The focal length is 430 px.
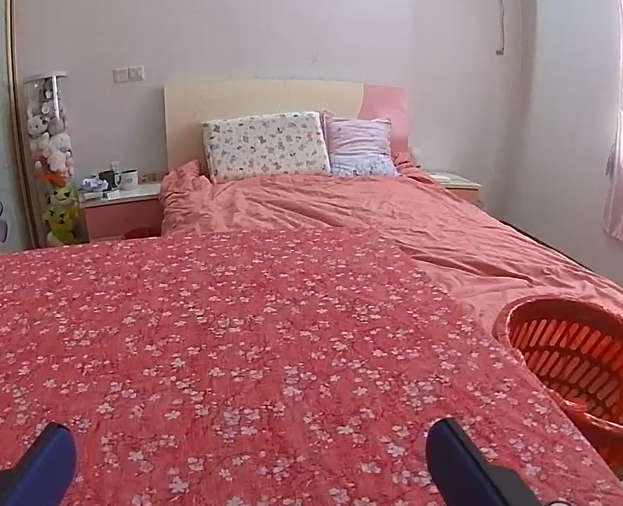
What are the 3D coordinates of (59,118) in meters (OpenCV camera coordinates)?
(-1.276, -0.755, 1.872)

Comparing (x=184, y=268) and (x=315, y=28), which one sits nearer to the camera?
(x=184, y=268)

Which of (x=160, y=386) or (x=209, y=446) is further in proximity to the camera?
(x=160, y=386)

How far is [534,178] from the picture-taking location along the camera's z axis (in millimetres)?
2887

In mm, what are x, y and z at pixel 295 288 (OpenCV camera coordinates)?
(-17, 40, 481)

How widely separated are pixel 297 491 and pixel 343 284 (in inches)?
11.49

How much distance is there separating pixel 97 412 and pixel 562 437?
36.3 centimetres

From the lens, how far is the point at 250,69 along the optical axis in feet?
7.513

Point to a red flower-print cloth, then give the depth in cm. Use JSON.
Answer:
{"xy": [185, 356], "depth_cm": 34.4}

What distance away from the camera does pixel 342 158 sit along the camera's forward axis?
236.0 cm

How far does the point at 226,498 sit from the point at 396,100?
268.4 centimetres

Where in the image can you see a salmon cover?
(359, 219)

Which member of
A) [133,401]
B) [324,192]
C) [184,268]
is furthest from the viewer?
[324,192]

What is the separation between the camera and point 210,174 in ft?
6.920

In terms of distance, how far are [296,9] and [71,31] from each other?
4.207 feet

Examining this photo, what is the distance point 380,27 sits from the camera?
243.2 cm

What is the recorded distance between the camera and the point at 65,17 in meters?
1.821

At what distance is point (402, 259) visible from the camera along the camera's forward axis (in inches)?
23.22

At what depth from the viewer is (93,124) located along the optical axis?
82.13 inches
